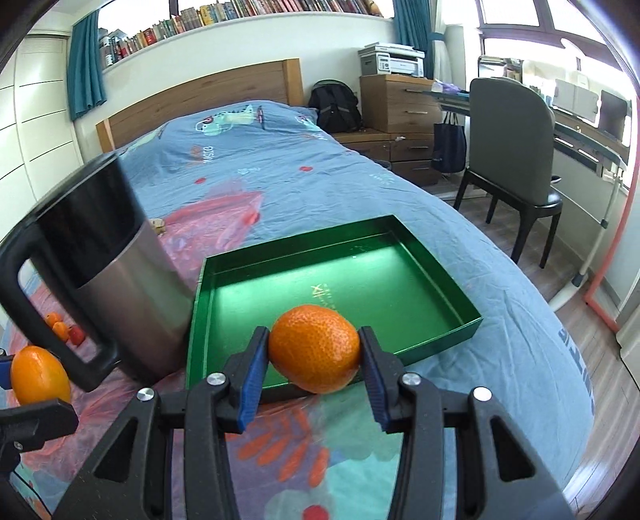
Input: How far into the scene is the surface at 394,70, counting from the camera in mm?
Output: 1190
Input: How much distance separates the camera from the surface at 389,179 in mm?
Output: 562
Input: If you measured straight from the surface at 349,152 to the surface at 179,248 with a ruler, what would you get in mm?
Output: 704
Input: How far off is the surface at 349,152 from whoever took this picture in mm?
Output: 839
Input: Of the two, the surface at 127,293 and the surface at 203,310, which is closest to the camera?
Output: surface at 127,293
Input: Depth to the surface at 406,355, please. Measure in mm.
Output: 197
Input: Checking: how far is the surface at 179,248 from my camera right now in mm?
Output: 393
